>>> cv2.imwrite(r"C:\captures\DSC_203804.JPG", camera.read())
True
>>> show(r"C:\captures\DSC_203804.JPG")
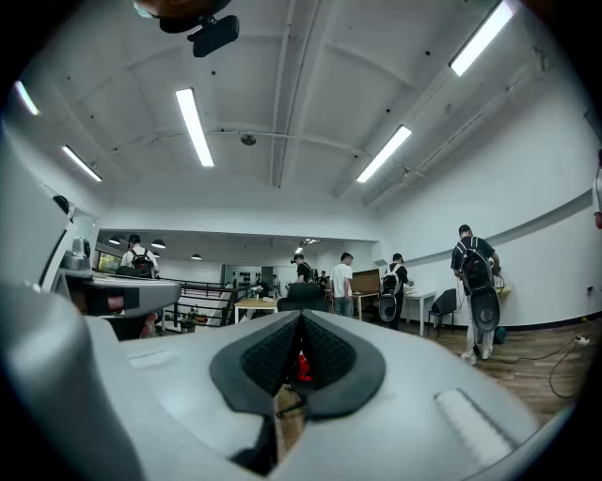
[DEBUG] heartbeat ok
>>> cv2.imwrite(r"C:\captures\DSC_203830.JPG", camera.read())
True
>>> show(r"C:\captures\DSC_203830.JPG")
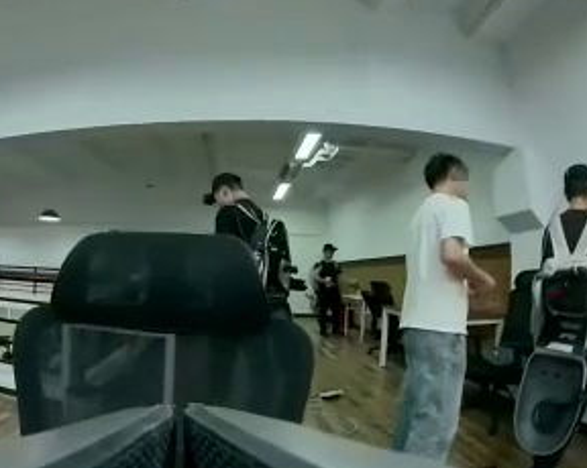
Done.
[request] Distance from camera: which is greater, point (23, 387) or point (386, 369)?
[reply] point (386, 369)
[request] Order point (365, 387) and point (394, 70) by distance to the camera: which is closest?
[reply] point (394, 70)
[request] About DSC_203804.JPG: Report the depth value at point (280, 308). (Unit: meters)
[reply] 1.21 m
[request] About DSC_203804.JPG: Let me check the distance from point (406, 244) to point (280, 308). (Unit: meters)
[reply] 3.15 m
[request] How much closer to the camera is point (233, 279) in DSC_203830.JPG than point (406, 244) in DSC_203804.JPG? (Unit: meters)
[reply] 2.40 m
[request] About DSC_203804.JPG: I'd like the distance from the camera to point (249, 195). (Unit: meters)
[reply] 3.12 m
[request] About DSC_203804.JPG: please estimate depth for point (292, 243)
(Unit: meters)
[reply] 5.95 m
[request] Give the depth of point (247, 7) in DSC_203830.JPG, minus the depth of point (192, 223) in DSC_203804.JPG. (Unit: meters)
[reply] -0.42 m
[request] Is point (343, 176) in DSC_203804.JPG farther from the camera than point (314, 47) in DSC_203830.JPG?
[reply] yes
